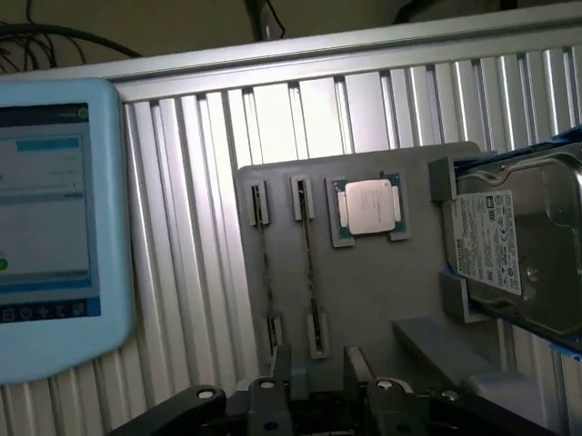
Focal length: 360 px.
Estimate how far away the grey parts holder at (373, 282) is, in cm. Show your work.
Physical span ≈ 18.6 cm
Edges: (356, 154), (379, 372)
Span in the image = √((379 - 356)² + (372 - 154)²) = 219 px
Depth = focal length × physical span / span in the image = 360 × 18.6 / 219 = 30.6 cm
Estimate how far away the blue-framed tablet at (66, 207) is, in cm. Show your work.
Physical span ≈ 22.3 cm
Edges: (66, 80), (66, 368)
Span in the image = 368 - 80 = 288 px
Depth = focal length × physical span / span in the image = 360 × 22.3 / 288 = 27.9 cm
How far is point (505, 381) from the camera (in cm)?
16.9
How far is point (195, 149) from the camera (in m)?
0.31
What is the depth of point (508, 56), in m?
0.31
